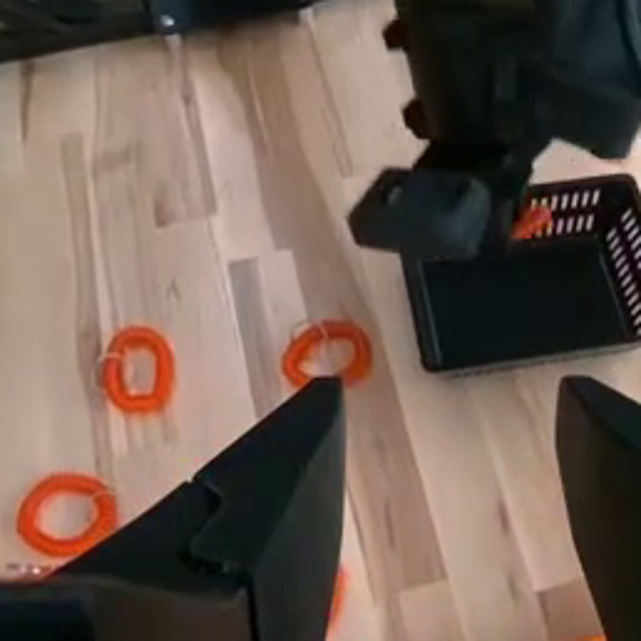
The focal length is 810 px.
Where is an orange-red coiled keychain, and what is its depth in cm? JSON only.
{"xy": [65, 483], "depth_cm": 47.3}
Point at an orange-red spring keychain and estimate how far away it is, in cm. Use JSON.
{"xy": [137, 339], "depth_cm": 51.9}
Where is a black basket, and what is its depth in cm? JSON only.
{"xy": [567, 296], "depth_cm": 53.2}
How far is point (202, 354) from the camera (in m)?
0.518
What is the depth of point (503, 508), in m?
0.471
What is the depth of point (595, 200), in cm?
52.1
